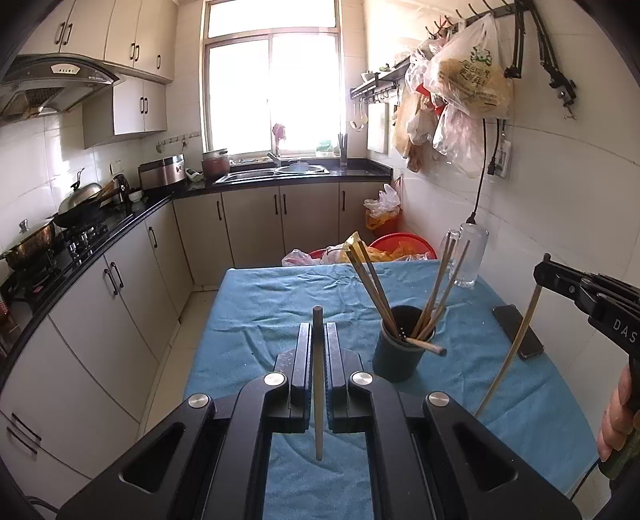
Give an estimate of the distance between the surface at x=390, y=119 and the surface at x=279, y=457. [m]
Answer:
1.666 m
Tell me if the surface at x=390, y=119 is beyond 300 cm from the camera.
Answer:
no
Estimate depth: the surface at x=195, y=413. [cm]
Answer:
5.8 cm
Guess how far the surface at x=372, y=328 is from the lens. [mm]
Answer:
456 mm
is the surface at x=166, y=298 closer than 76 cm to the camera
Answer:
no
